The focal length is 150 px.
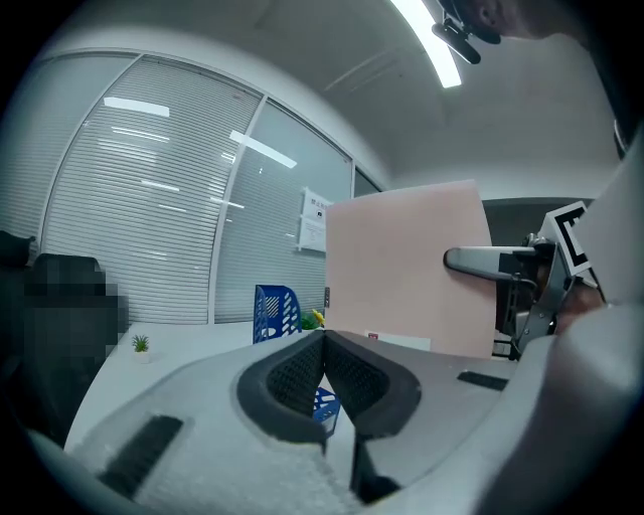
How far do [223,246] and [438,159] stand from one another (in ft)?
9.553

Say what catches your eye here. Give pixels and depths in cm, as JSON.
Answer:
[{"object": "blue file holder", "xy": [274, 315], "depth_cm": 40.9}, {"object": "folder", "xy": [403, 273], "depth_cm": 17.8}]

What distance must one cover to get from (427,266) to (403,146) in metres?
3.113

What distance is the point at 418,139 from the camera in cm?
195.2

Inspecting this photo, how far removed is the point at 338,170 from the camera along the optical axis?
4.594ft

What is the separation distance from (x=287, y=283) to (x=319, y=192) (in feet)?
2.587

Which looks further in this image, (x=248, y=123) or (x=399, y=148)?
(x=399, y=148)

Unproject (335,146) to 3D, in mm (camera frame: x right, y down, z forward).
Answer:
(141, -1147, 1371)

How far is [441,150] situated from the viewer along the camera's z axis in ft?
5.572

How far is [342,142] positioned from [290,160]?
0.820 meters

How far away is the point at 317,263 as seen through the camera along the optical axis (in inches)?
48.51

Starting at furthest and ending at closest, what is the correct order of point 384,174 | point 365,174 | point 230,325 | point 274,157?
point 384,174, point 365,174, point 274,157, point 230,325

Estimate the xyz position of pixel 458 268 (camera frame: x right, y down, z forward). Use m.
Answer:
(0.147, 0.012, 0.131)

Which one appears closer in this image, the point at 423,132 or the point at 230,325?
the point at 230,325

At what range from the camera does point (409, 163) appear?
2.109m

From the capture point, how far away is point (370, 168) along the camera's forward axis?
183.6cm

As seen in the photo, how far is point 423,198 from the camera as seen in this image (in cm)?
17.0

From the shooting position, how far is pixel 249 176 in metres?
0.838
